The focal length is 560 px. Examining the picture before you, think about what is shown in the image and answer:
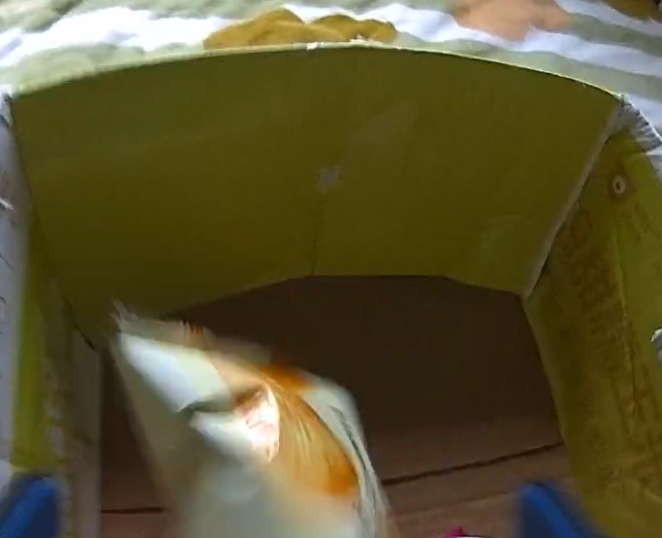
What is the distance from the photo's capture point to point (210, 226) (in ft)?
0.726

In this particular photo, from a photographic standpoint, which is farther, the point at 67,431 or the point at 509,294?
the point at 509,294

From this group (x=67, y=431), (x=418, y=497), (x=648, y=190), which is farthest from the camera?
(x=418, y=497)

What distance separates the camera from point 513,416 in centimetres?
25.2

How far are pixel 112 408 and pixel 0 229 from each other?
10.1cm

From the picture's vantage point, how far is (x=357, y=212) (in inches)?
9.68

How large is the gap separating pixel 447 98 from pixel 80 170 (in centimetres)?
13.8

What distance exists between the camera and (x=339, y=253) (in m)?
0.261

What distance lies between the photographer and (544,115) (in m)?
0.217

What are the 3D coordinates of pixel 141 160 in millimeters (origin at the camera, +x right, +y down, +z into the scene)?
(-66, -39, 187)

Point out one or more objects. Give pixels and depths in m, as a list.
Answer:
- open yellow cardboard box (318, 167): 0.221 m

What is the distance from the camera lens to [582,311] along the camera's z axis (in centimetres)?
24.5

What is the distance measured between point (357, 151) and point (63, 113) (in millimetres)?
113

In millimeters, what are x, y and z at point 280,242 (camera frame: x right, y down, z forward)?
(-22, -12, 244)

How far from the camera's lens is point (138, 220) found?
0.203 m

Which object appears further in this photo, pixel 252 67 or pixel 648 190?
pixel 648 190

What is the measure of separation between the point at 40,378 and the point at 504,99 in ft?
0.660

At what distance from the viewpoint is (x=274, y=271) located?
257 millimetres
